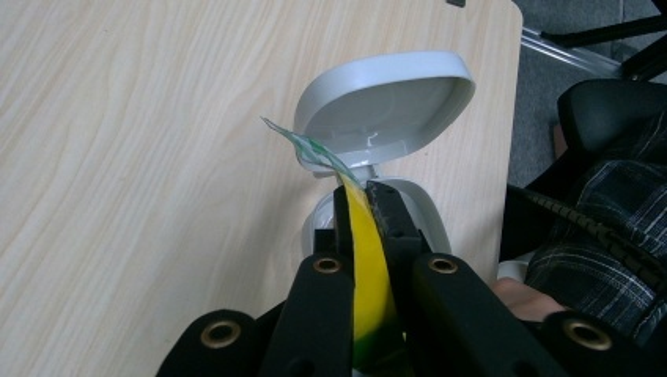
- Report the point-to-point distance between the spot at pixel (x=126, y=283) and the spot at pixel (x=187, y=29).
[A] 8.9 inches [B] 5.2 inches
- A
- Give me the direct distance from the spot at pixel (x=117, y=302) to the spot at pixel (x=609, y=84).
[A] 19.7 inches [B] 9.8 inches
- A
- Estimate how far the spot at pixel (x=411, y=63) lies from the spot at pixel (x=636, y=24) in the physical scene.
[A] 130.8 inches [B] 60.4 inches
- B
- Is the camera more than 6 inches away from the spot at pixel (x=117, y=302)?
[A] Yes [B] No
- A
